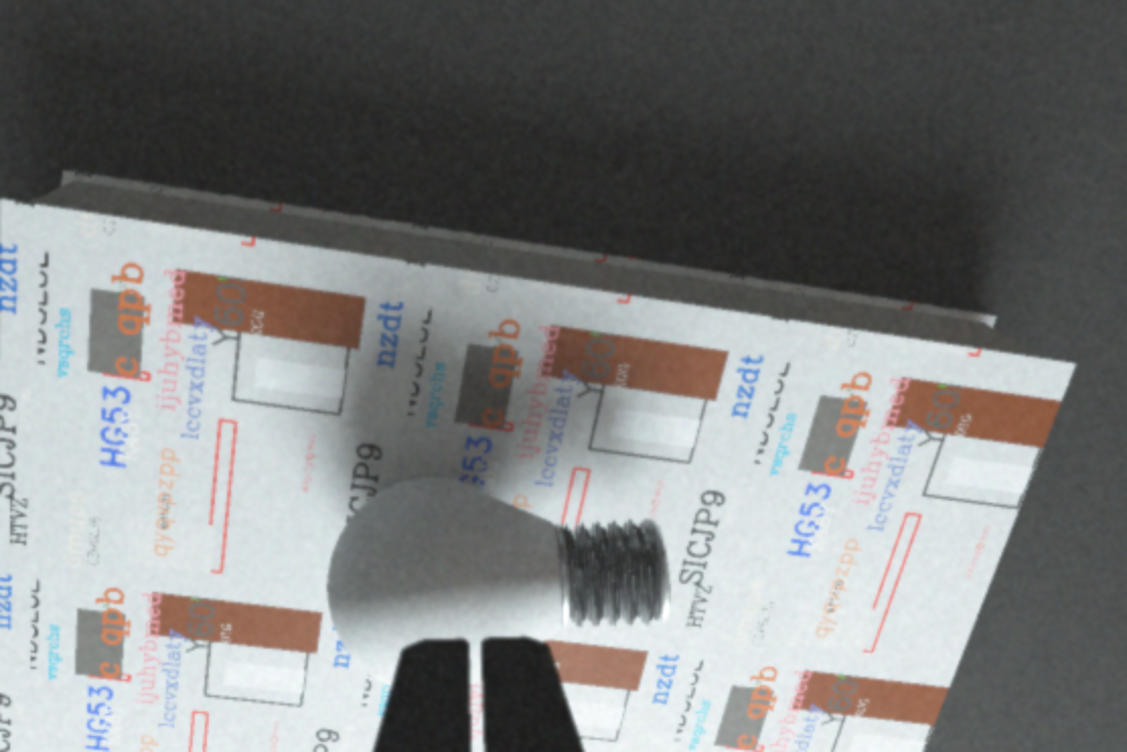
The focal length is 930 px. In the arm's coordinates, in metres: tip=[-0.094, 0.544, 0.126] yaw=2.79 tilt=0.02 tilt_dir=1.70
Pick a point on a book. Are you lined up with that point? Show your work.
Book: at (540, 396)
Where the gripper would land: (464, 374)
Gap right in the image ≈ 0.012 m
Gap up in the image ≈ -0.005 m
Image right, in the arm's axes = (cos(yaw), sin(yaw)) = (cos(2.79), sin(2.79)) = (-0.939, 0.344)
Image up, in the arm's axes = (-sin(yaw), cos(yaw)) = (-0.344, -0.939)
Move = gap right × image right + gap up × image up = 0.012 × (-0.939, 0.344) + (-0.005) × (-0.344, -0.939) = (-0.010, 0.009) m
Goal = tip + move = (-0.094, 0.544) + (-0.010, 0.009) = (-0.104, 0.553) m
Distance to move = √((-0.010)² + 0.009²) = 0.013 m
Lined up (within 0.02 m)? 0.013 < 0.02, so yes
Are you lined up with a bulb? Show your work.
Bulb: at (481, 572)
Where the gripper would land: (464, 374)
Gap right in the image ≈ 0.001 m
Gap up in the image ≈ -0.020 m
Image right, in the arm's axes = (cos(yaw), sin(yaw)) = (cos(2.79), sin(2.79)) = (-0.939, 0.344)
Image up, in the arm's axes = (-sin(yaw), cos(yaw)) = (-0.344, -0.939)
Move = gap right × image right + gap up × image up = 0.001 × (-0.939, 0.344) + (-0.020) × (-0.344, -0.939) = (0.006, 0.019) m
Goal = tip + move = (-0.094, 0.544) + (0.006, 0.019) = (-0.088, 0.563) m
Distance to move = √(0.006² + 0.019²) = 0.01992 m
Lined up (within 0.02 m)? 0.01992 < 0.02, so yes
